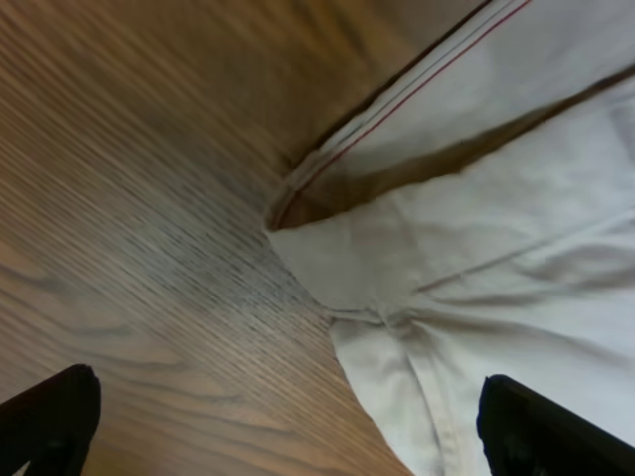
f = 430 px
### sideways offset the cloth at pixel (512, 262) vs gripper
right: 3.4 inches

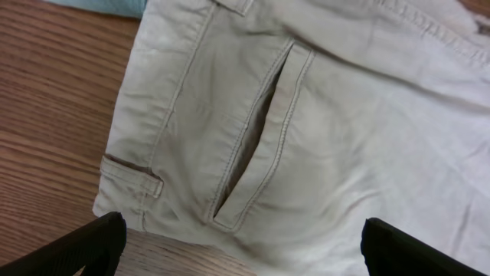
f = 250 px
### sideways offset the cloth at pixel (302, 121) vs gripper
right: 1.9 inches

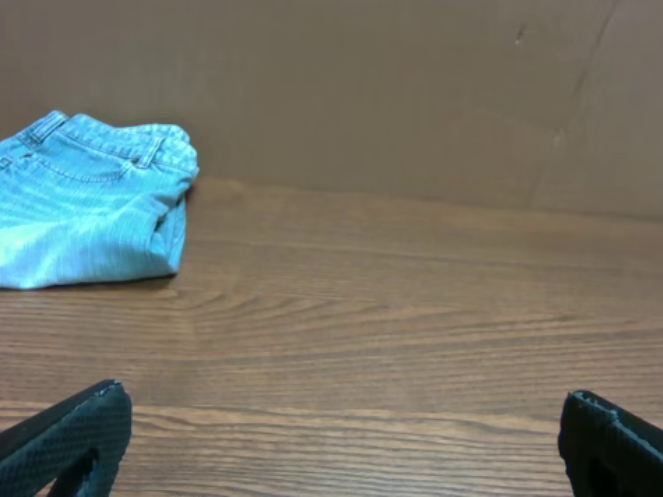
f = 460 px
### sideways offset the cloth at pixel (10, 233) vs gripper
left: 10.9 inches

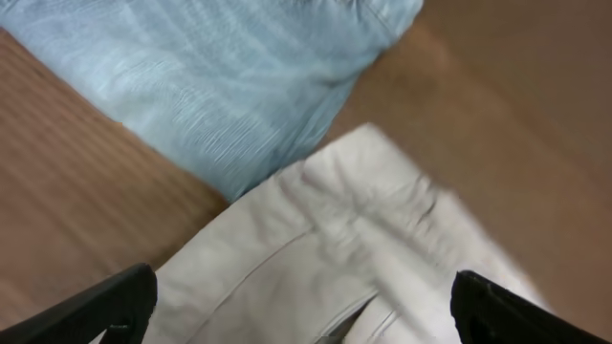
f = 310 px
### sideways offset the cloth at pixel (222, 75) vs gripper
left: 2.3 inches

